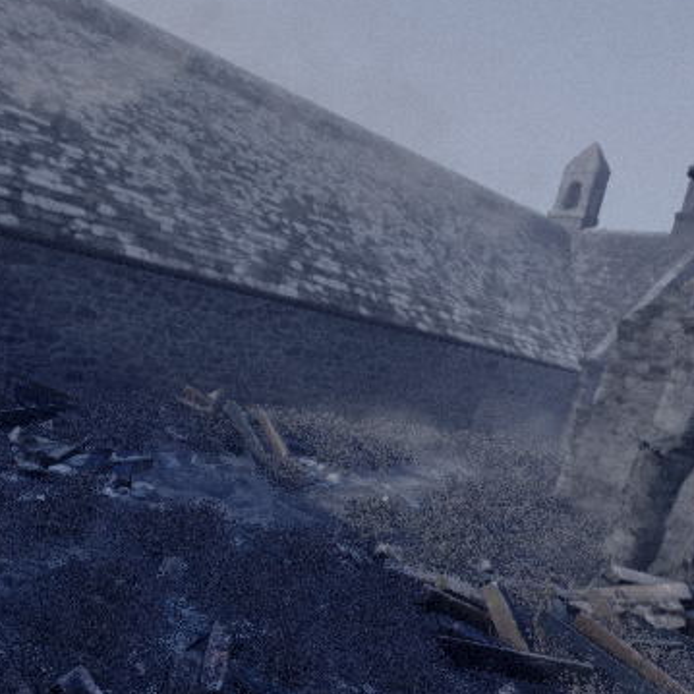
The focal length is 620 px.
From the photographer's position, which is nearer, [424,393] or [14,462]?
[14,462]

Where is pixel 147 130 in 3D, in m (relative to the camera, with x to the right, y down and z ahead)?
(-4.57, -4.96, 13.74)

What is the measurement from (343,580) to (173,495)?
2.81 meters

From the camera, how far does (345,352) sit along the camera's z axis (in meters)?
14.8

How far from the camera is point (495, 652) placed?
5595mm

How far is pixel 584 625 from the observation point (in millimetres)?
6425

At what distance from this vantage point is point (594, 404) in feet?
42.1

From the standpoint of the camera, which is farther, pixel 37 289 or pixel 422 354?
pixel 422 354

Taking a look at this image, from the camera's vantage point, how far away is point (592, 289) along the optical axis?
2509cm

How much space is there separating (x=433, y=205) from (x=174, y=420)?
13762 mm

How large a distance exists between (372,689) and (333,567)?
199cm

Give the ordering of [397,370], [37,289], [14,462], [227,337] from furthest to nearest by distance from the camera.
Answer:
[397,370] > [227,337] > [37,289] > [14,462]

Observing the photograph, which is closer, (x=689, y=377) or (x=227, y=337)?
(x=689, y=377)

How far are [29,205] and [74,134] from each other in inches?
103

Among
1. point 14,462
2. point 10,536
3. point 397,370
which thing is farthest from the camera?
point 397,370

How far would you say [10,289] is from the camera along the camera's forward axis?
995 cm

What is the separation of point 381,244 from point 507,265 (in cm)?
684

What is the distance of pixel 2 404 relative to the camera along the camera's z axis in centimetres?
841

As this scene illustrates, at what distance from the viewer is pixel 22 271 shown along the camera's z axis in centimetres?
1000

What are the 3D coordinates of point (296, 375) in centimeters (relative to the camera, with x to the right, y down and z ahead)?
(-119, 64, 1407)

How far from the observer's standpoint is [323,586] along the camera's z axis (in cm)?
610

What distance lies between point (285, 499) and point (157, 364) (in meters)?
4.44

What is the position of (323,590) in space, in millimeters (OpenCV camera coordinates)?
(-251, 2421, 6191)
